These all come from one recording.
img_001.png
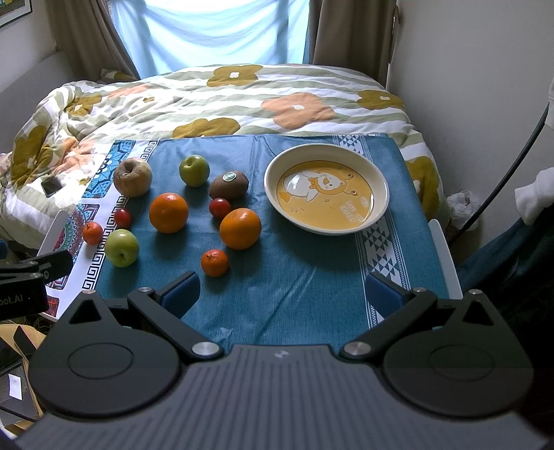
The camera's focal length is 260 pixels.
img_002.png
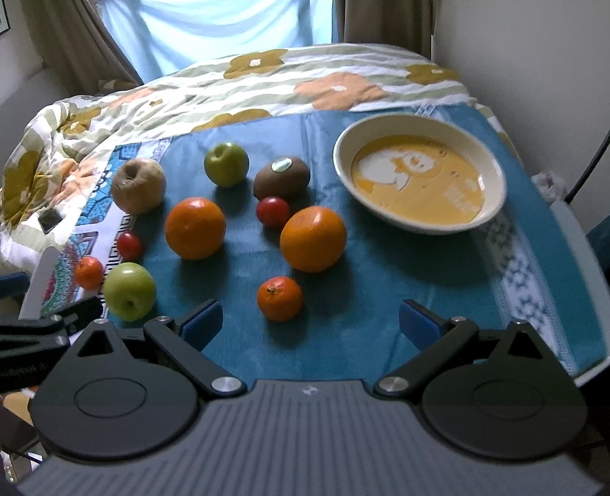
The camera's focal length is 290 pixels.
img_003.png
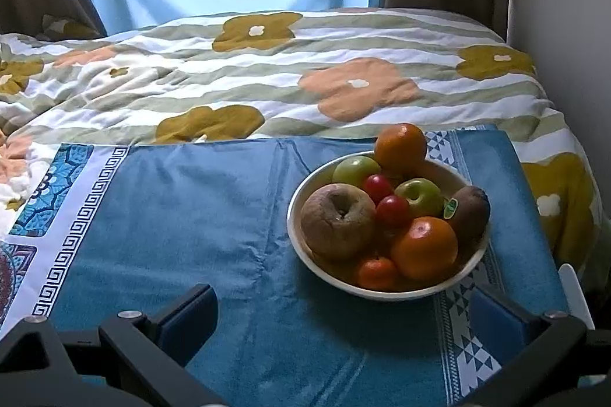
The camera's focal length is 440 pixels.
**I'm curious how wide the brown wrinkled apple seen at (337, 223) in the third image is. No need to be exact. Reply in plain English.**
The brown wrinkled apple seen at (337, 223) in the third image: about 7 centimeters.

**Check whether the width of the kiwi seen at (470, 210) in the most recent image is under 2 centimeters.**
No

